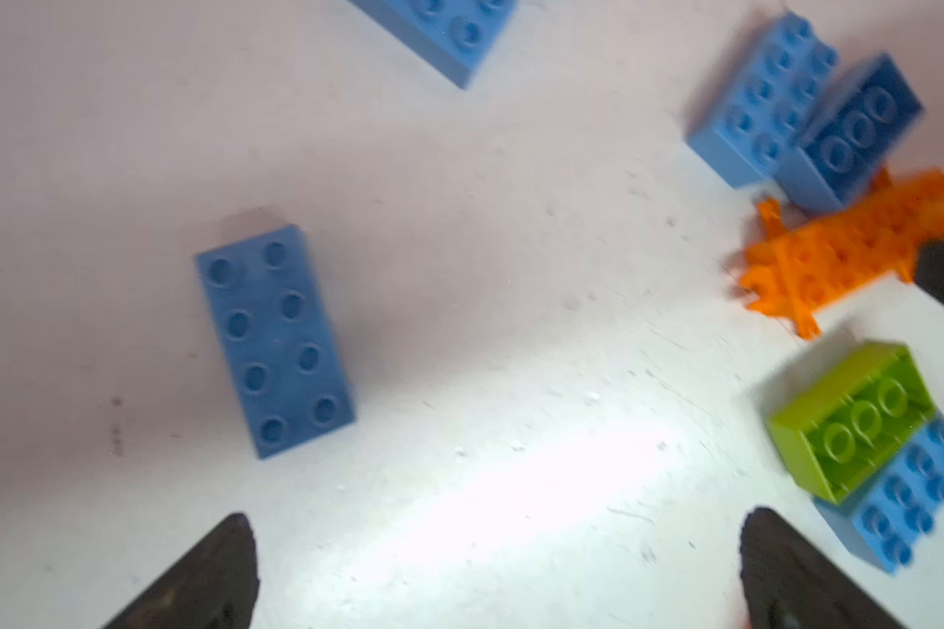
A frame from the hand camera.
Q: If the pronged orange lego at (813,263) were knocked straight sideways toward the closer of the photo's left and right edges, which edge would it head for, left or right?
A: Right
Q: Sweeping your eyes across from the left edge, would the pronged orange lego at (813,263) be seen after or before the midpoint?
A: After
